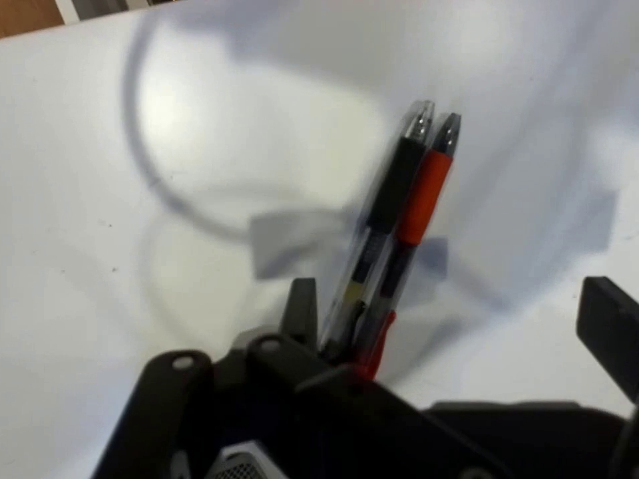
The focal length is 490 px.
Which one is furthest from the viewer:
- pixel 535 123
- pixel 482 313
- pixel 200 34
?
pixel 482 313

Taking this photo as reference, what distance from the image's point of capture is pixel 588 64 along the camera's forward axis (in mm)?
195

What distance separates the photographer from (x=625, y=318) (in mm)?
126

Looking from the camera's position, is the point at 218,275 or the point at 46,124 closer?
the point at 46,124

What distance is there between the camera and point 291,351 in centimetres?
11.3

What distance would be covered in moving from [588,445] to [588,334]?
0.08 m

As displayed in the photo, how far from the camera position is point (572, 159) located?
0.683ft

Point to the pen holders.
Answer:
[239, 468]

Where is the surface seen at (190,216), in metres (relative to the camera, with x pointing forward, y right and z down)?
(0.200, -0.052, -0.009)

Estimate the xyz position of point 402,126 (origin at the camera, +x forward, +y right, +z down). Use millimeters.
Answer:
(198, 34, -46)

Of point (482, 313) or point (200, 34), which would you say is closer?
point (200, 34)

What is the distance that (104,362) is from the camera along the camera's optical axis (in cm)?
21.8

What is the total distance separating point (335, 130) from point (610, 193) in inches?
5.13

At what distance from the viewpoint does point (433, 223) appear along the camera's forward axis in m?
0.21

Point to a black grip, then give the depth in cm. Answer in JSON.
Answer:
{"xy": [396, 182], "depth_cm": 19.2}

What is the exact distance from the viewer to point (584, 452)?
80mm

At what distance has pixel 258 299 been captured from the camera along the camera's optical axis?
0.708 ft

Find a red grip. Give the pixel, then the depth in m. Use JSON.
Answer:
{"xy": [426, 193], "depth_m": 0.195}

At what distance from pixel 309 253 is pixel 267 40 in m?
0.09

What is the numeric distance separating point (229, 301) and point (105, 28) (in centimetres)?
11.3
